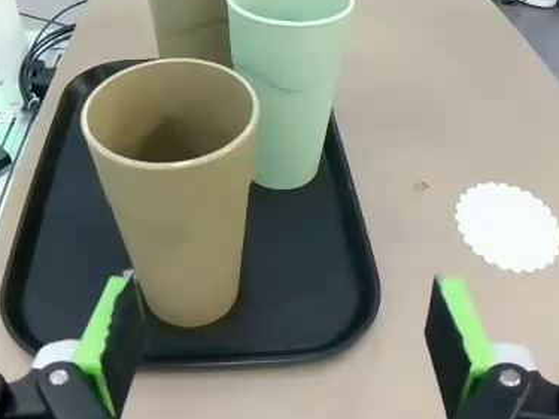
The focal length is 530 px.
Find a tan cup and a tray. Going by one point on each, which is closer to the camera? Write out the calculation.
Tan cup: at (170, 124), depth ≈ 31.4 cm
Tray: at (309, 295), depth ≈ 36.0 cm
Comparison: 31.4 < 36.0
Answer: tan cup
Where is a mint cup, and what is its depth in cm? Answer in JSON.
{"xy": [306, 49], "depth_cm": 33.6}
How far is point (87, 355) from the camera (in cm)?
10.1
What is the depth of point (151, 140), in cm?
31.7
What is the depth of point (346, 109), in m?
0.525
